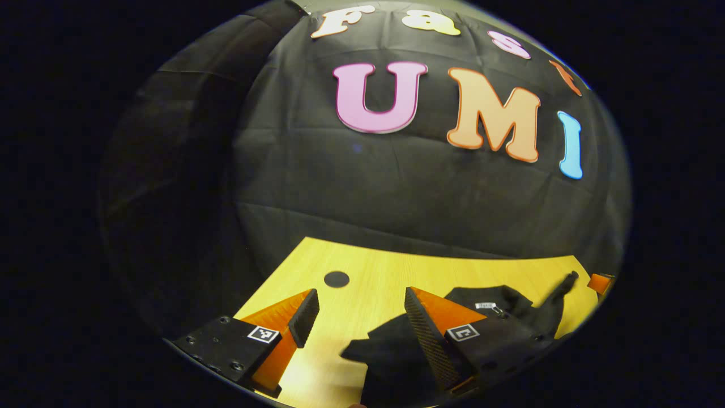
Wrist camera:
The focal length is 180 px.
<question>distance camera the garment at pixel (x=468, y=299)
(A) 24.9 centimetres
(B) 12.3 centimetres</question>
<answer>A</answer>
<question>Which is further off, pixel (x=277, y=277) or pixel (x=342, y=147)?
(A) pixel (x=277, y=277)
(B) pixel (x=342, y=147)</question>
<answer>B</answer>
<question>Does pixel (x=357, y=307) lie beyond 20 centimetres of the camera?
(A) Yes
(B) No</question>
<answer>A</answer>
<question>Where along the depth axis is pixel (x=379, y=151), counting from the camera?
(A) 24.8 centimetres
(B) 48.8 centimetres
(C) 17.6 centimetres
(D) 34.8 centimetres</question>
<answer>B</answer>
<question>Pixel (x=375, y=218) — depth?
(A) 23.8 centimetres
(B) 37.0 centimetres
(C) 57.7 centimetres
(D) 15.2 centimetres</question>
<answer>C</answer>
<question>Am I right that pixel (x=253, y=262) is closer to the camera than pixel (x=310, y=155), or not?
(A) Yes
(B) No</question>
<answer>B</answer>
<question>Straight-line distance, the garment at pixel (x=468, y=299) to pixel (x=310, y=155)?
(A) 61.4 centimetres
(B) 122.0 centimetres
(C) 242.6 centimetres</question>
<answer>A</answer>
